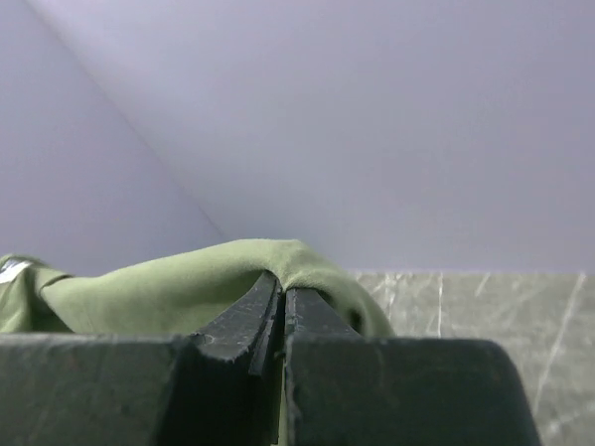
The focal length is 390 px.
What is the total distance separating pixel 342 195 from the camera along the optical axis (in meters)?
0.764

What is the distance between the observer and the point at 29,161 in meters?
0.746

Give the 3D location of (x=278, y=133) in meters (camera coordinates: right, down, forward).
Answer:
(-0.035, -0.165, 0.720)

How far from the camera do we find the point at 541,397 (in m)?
0.545

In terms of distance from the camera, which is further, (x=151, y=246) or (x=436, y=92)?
(x=151, y=246)

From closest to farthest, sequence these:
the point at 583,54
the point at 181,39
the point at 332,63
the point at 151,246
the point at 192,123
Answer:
the point at 583,54
the point at 332,63
the point at 181,39
the point at 192,123
the point at 151,246

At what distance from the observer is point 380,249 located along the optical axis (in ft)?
2.735

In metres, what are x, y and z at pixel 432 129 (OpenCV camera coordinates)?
(0.203, -0.140, 0.580)

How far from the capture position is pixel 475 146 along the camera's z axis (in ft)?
1.872

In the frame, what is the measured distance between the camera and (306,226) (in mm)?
889

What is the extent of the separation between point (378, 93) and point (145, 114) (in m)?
0.531

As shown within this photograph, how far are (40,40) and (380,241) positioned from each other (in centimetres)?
79.6

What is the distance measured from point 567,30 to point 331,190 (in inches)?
17.45

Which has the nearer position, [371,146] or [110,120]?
[371,146]

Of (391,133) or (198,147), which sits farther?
(198,147)

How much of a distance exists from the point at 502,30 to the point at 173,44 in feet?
1.690

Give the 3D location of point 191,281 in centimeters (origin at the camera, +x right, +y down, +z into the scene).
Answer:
(-4.9, 2.7, 17.9)

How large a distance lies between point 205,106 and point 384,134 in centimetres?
35.3

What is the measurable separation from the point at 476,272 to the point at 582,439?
0.312 metres

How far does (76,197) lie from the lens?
0.811 meters

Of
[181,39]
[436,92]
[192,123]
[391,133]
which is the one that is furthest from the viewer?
[192,123]

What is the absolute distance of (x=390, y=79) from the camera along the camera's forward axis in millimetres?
553

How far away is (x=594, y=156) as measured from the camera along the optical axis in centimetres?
50.8
